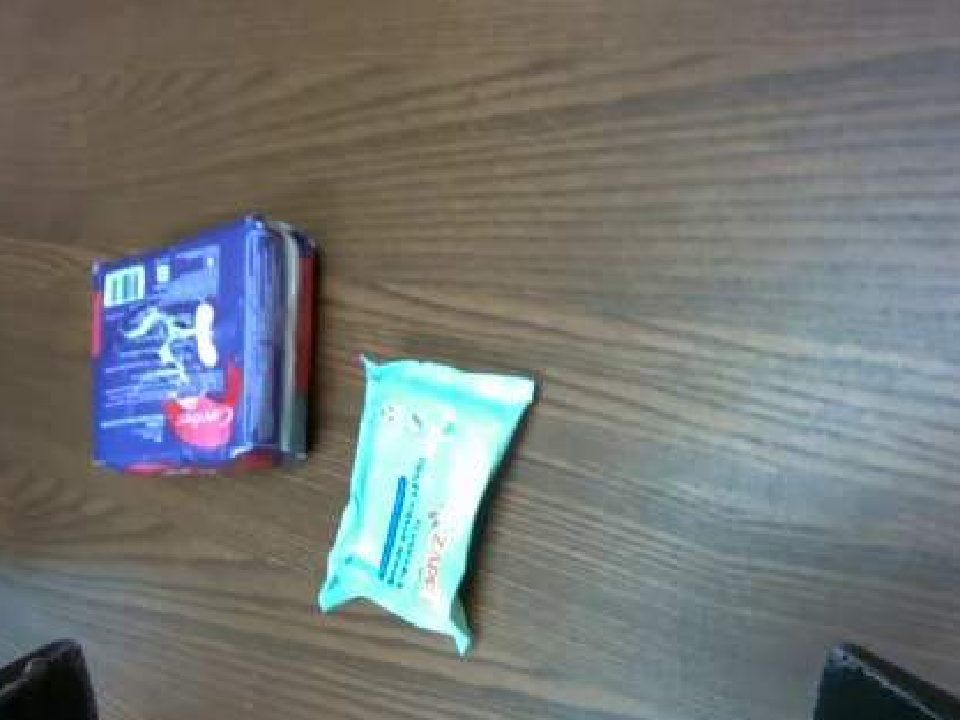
Operator: If the gripper swept sideways toward the barcode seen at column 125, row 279, which of its sides, right or left, would the gripper reach last, as seen from the camera?
Robot: Left
Operator: Is a leftward move in the image the correct choice for getting from the pale green plastic pouch to the barcode?
Robot: Yes
Operator: Which sits closer to the frame's right border: the purple Carefree pack or the pale green plastic pouch?
Robot: The pale green plastic pouch
